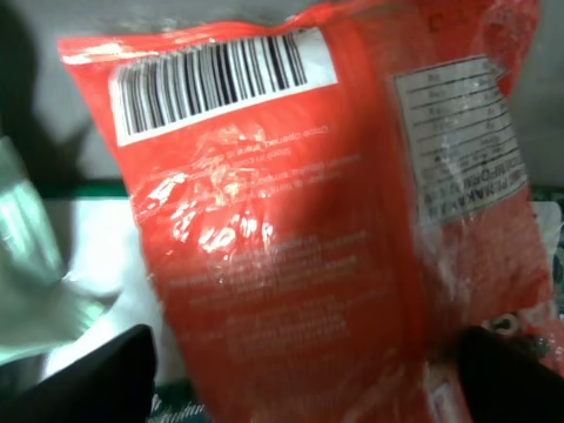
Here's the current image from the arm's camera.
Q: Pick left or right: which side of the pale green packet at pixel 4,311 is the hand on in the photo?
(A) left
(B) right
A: B
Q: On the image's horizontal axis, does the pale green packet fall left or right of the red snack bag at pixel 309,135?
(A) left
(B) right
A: A
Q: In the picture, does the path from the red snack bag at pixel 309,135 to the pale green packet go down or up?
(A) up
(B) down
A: B
